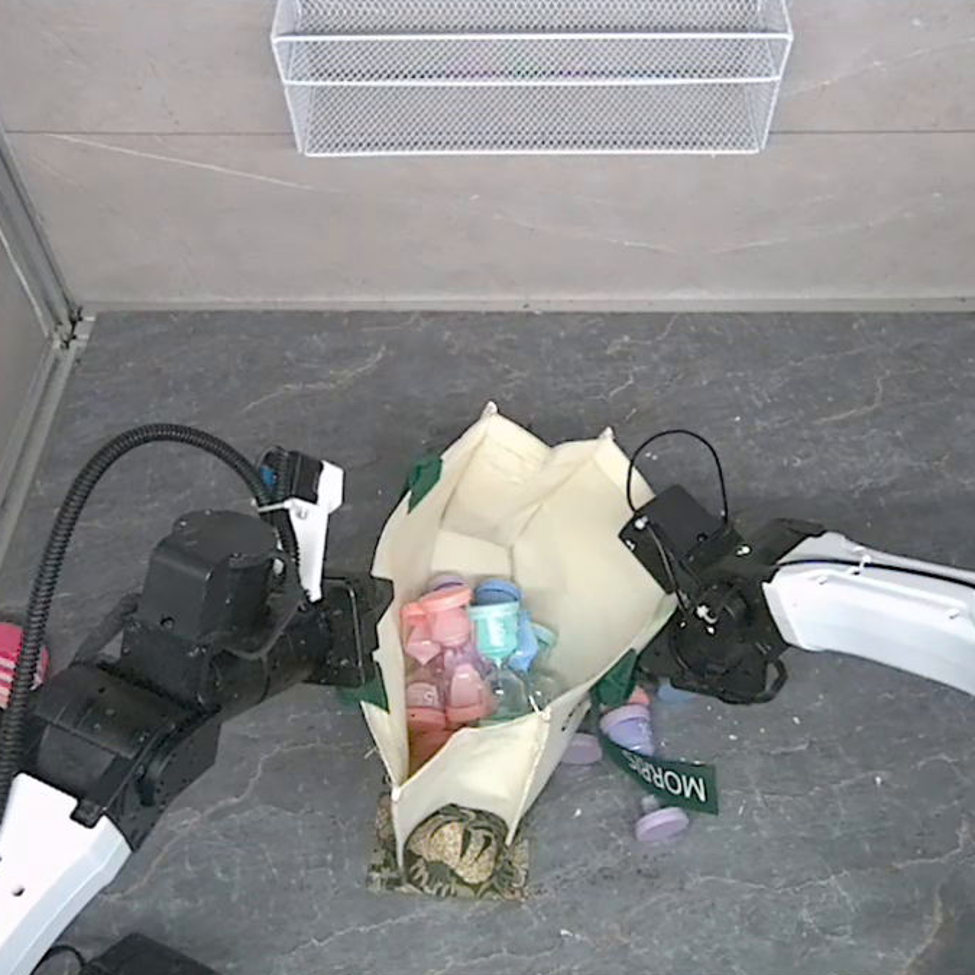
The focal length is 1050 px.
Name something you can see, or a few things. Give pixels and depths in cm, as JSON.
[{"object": "white wire mesh basket", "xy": [634, 75], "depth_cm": 95.6}]
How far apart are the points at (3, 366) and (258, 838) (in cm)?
62.2
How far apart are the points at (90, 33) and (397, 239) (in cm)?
36.9
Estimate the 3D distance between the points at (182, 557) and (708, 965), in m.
0.537
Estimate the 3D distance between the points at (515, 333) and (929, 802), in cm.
63.6
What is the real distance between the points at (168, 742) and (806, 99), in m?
0.857
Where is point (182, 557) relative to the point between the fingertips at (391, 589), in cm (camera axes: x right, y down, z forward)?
-8.1, -5.5, -21.6
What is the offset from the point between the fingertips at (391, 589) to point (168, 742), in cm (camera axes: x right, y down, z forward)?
-8.0, 3.1, -24.0
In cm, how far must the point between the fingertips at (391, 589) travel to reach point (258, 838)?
27.2
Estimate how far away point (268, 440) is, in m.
1.118
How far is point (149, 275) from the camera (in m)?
1.238
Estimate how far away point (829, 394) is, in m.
1.164
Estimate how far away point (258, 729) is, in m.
0.919
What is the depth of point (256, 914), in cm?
82.2
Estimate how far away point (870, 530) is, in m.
1.049
